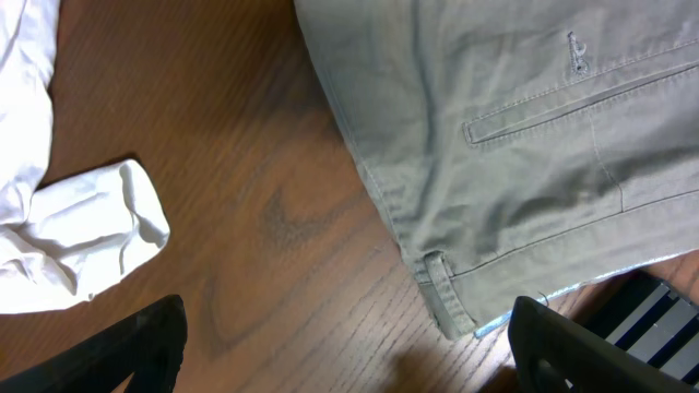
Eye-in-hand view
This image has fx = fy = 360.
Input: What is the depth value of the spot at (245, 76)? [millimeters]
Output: Approximately 230 millimeters.
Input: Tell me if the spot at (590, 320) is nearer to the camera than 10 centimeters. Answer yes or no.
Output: no
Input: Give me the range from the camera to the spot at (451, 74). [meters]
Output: Depth: 0.198 meters.
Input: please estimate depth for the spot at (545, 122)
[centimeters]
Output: Its depth is about 19.7 centimeters.
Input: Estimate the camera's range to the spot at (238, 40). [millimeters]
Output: I'd estimate 228 millimeters.
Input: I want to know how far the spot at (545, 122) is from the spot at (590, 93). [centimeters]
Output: Just about 3.0 centimeters.
